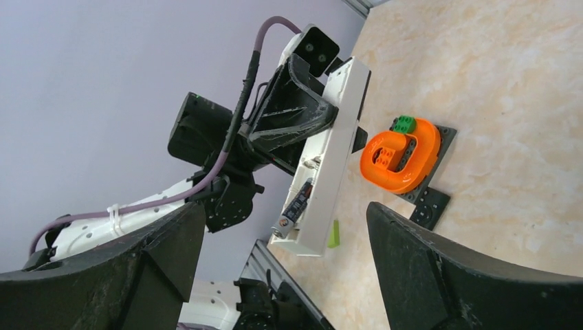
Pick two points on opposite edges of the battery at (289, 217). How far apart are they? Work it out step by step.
Actual size ≈ 3.6 cm
Opposite edges: (276, 236), (312, 186)
Apparent size = sqrt((312 - 276)^2 + (236 - 186)^2) = 62 px
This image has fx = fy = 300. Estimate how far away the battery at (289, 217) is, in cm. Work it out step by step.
Distance = focal length * actual size / apparent size = 300 * 3.6 / 62 = 17.4 cm
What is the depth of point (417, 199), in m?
0.45
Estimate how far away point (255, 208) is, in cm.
82.8
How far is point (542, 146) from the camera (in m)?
0.34
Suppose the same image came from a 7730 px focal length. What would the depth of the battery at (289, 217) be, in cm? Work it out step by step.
Distance = focal length * actual size / apparent size = 7730 * 3.6 / 62 = 448.8 cm
